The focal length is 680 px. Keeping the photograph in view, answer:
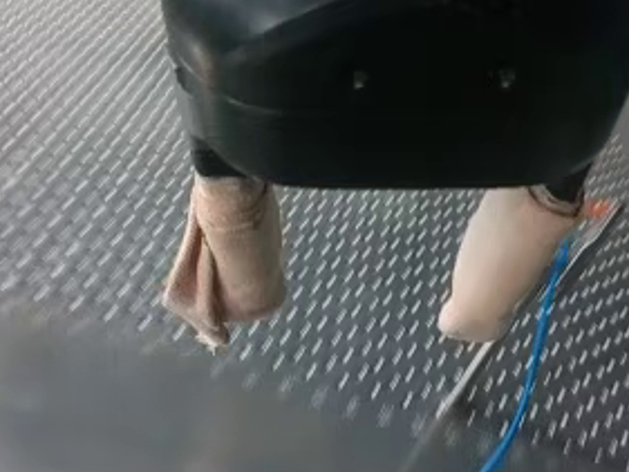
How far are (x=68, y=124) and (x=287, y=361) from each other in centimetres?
25.8

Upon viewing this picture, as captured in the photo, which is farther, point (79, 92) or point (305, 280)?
point (79, 92)

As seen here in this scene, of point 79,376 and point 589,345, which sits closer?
point 79,376

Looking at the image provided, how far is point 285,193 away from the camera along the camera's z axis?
20.21 inches

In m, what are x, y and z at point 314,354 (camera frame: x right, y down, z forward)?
(0.000, 0.071, 0.406)

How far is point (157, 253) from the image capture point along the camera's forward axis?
438 millimetres

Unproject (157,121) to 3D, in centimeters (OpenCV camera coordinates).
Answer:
(-12.4, -9.0, 54.5)

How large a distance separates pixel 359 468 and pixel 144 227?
0.692ft

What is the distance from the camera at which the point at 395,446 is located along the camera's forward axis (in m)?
0.373

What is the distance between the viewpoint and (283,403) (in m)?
0.376

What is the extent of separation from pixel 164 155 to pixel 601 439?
358 mm

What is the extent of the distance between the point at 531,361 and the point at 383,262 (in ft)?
0.393

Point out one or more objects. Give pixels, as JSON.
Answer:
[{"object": "blue cable", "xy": [533, 365]}]

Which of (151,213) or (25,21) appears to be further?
(25,21)

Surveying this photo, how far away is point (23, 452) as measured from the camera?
1.060 ft

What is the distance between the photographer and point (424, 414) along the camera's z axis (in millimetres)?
393

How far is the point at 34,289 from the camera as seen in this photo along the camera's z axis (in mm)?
394

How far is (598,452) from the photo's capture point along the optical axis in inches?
15.85
